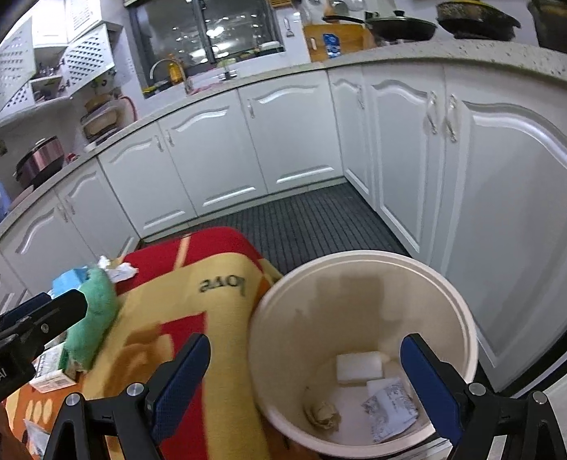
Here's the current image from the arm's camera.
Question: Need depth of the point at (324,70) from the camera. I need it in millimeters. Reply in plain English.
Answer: The camera sees the point at (324,70) at a depth of 1120 millimeters.

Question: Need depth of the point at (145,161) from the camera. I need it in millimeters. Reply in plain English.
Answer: The camera sees the point at (145,161) at a depth of 1262 millimeters.

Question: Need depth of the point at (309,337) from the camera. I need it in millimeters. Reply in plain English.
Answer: The camera sees the point at (309,337) at a depth of 383 millimeters.

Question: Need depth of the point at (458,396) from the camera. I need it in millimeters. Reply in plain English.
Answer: The camera sees the point at (458,396) at a depth of 51 millimeters.

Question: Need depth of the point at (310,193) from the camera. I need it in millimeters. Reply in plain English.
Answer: The camera sees the point at (310,193) at a depth of 1489 millimeters.

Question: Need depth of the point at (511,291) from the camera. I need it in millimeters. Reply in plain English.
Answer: The camera sees the point at (511,291) at a depth of 334 millimeters.

